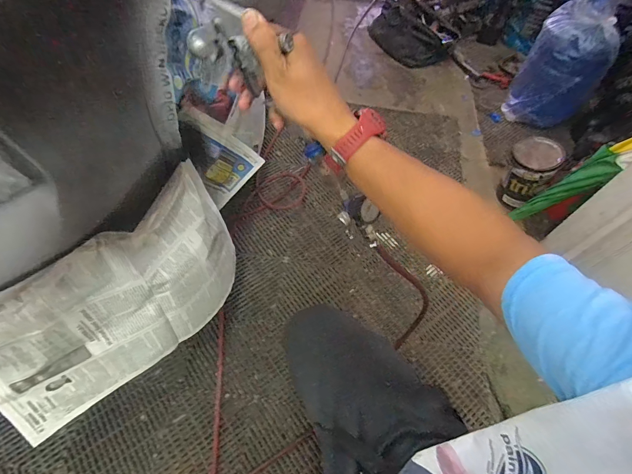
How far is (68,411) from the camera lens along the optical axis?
62.8 cm

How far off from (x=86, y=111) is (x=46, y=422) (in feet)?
1.752

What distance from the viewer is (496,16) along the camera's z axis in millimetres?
1717

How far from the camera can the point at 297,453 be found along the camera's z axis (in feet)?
2.662

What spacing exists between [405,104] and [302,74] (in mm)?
1432

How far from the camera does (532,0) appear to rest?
59.85 inches

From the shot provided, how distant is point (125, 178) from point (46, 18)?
212 millimetres

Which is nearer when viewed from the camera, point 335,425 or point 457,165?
point 335,425

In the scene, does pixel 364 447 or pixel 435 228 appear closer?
pixel 435 228

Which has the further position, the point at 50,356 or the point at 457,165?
the point at 457,165

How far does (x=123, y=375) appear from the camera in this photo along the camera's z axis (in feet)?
2.238

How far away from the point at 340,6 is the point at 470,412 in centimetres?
228.7

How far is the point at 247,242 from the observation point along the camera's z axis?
3.635 feet

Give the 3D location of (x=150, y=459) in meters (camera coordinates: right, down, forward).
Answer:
(-0.385, 0.521, 0.809)

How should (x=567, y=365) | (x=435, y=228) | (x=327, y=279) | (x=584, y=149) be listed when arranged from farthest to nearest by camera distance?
(x=584, y=149), (x=327, y=279), (x=435, y=228), (x=567, y=365)

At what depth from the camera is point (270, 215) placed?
114.2 cm

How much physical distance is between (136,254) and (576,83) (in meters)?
1.571

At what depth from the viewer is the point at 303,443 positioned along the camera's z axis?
0.821m

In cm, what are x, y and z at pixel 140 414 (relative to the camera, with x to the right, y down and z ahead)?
(-42.7, 43.6, 85.0)

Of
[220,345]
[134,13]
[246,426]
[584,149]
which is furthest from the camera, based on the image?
[584,149]

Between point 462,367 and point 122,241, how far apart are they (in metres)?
0.871

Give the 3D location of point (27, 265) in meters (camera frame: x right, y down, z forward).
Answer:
(-0.393, 0.039, 0.480)

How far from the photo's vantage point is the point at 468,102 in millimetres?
1509
